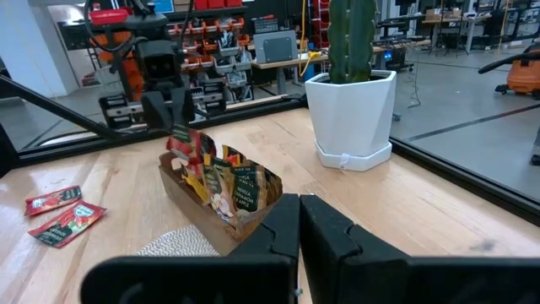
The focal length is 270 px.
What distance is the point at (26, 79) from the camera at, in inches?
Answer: 144.8 in
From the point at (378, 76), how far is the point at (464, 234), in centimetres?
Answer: 25.4 cm
